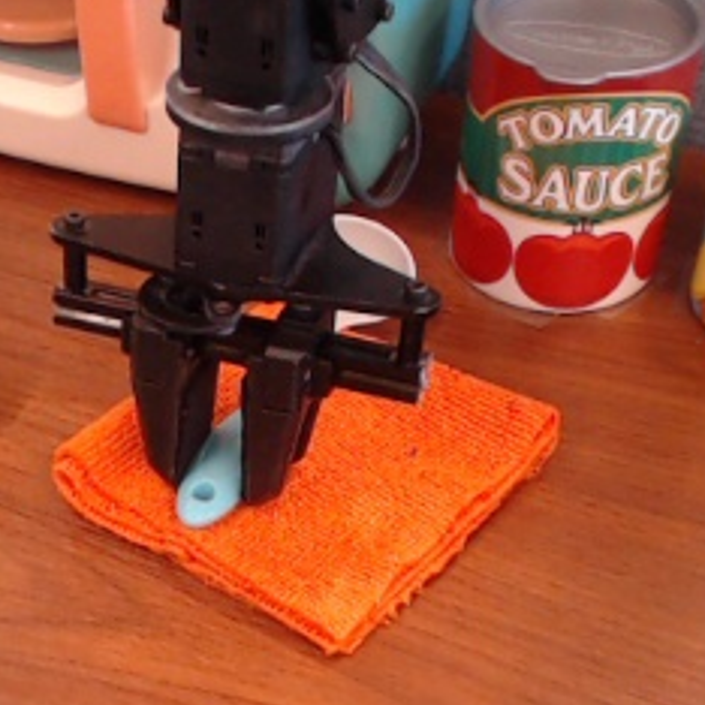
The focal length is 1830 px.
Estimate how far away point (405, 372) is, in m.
0.459
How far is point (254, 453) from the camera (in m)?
0.481
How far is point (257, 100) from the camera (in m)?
0.423
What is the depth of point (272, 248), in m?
0.445
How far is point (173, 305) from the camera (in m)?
0.472
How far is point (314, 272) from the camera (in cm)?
45.8
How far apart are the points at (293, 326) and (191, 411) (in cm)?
4.4
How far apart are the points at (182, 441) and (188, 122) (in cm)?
9.5
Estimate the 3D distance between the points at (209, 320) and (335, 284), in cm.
3.7
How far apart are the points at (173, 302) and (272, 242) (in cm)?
3.8
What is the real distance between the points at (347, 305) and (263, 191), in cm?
3.6
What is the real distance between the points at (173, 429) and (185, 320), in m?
0.030
